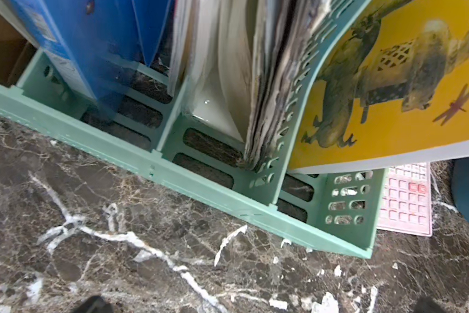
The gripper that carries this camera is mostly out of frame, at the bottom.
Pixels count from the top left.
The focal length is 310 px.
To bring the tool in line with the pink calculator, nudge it right.
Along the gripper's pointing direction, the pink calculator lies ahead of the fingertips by 19.7 cm.
